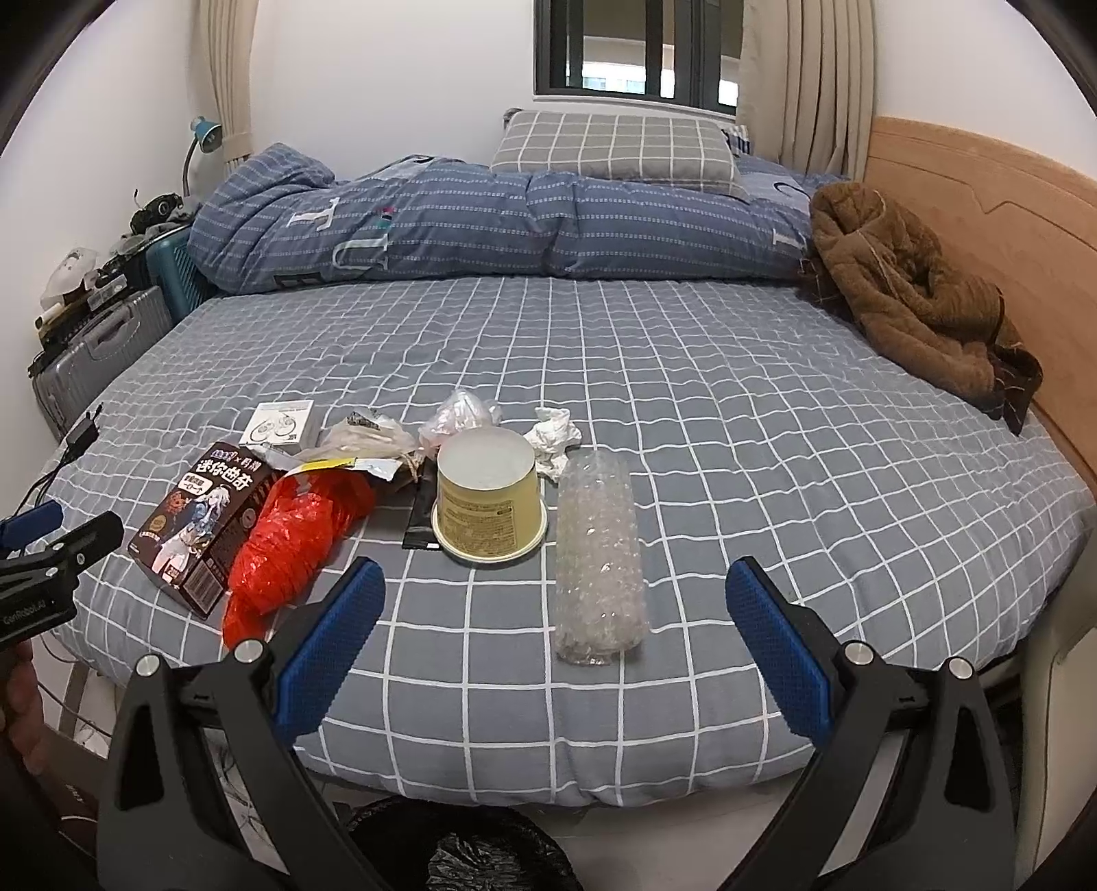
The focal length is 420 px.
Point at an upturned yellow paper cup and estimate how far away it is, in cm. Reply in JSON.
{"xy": [491, 501], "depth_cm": 26.0}
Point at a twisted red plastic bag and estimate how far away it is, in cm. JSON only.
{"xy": [295, 542], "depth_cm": 25.1}
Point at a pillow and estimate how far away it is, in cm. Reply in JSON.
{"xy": [618, 151], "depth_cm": 83.6}
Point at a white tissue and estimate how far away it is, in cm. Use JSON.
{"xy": [556, 436], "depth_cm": 36.3}
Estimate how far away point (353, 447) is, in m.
0.331
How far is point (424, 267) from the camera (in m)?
0.814
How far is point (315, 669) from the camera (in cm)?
6.7
